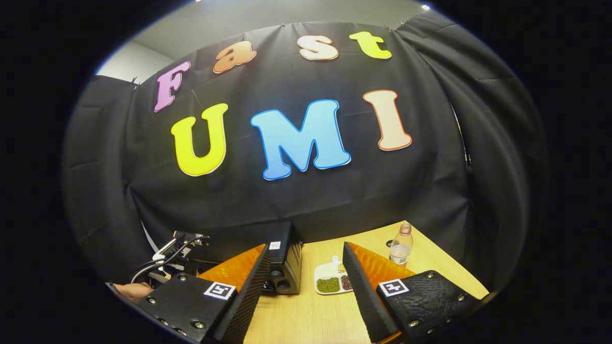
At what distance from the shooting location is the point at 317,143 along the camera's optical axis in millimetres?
593

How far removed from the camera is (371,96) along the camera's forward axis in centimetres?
56.7

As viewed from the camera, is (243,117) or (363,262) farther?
(243,117)

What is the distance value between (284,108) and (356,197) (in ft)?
1.586

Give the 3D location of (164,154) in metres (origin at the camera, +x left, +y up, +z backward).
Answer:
(0.672, 0.103, -0.564)

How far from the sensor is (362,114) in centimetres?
58.3

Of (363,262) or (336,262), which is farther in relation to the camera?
(336,262)

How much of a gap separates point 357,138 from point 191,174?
2.339ft

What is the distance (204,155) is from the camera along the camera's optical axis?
59.8 centimetres

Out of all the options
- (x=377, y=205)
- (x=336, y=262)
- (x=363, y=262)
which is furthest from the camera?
(x=377, y=205)

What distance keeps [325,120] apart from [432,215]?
29.30 inches

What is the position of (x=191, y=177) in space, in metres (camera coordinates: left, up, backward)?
(0.506, -0.022, -0.607)

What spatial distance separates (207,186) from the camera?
0.617m

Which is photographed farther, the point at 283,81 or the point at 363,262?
the point at 283,81

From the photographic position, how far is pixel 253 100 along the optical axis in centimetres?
57.0

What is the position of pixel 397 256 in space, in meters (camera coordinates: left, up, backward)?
(-0.239, -0.243, -0.325)

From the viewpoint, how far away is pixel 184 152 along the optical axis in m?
0.580

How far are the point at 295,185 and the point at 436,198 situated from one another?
696 millimetres

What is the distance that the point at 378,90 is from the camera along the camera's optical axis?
0.565m

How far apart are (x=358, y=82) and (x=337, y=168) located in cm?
42.0

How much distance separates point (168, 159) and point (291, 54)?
0.780 m

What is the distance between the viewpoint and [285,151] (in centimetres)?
59.5

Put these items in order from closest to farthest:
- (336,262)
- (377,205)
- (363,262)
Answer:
(363,262) < (336,262) < (377,205)
